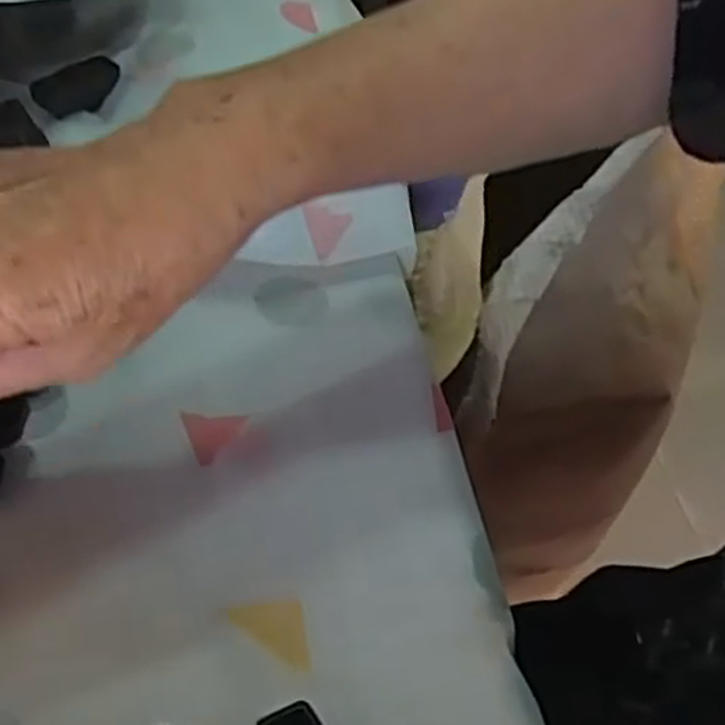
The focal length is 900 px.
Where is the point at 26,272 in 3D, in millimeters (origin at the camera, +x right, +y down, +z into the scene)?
(-93, -25, 241)

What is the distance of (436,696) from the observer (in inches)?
11.60

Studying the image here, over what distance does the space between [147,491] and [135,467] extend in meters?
0.01

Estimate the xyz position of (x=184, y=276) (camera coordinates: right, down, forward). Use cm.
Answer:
(-5.3, -2.6, 26.5)

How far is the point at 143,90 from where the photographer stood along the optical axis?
0.46m

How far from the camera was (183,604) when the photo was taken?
0.30m

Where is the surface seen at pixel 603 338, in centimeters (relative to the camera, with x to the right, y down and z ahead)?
(12.8, -1.3, 49.5)

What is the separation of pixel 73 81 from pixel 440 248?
205 mm

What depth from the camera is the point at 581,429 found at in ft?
1.91

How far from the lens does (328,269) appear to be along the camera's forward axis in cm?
40.9

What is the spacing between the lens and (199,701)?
0.923 ft

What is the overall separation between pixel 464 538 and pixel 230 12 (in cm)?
32.6

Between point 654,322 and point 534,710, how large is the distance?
0.910 feet

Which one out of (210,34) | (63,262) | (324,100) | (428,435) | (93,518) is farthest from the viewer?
(210,34)

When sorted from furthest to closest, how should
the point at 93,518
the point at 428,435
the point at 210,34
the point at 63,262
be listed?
the point at 210,34
the point at 428,435
the point at 93,518
the point at 63,262

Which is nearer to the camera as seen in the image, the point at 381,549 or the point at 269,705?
the point at 269,705

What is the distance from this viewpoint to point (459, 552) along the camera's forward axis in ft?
1.09

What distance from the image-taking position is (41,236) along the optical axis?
244mm

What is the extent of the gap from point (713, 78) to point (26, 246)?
0.796 feet

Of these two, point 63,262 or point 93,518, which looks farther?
point 93,518

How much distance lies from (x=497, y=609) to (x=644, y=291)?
0.24 metres

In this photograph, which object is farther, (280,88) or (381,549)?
(381,549)

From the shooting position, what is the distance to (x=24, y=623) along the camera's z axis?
0.950ft
